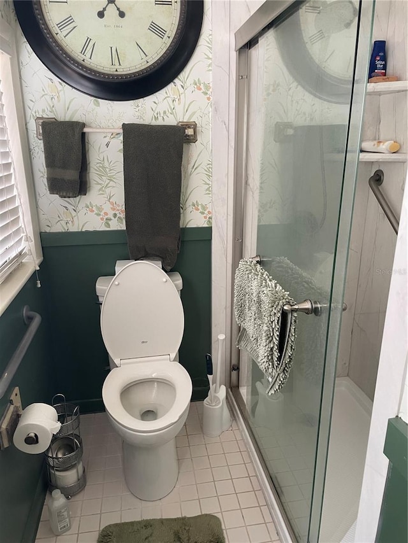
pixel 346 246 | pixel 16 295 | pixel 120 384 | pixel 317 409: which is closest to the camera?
pixel 346 246

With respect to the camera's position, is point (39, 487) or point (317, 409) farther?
point (39, 487)

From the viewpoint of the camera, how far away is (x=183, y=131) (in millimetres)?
1830

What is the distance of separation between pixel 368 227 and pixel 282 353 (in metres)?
1.01

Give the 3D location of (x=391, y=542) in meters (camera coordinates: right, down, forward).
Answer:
(0.40, 0.58, 0.88)

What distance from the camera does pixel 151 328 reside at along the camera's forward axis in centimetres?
191

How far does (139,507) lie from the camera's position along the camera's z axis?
5.55 ft

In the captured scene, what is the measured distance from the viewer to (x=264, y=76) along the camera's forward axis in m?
1.57

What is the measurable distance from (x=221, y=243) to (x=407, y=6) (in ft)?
4.08

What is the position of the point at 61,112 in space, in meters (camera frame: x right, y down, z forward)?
(-0.62, -0.69, 1.79)

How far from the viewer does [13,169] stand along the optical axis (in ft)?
5.55

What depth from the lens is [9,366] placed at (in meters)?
1.31

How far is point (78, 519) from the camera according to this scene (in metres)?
1.63

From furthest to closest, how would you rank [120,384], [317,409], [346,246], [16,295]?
1. [120,384]
2. [16,295]
3. [317,409]
4. [346,246]

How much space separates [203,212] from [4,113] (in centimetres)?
94

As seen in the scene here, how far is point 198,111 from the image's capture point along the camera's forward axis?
6.19 feet

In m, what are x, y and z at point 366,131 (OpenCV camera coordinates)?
(0.75, -0.64, 1.90)

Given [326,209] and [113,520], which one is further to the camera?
[113,520]

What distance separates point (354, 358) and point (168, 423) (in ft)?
3.85

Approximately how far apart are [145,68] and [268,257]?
3.21 feet

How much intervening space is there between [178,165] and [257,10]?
67 cm

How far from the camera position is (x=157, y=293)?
190 cm

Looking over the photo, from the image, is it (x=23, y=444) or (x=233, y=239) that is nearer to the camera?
(x=23, y=444)
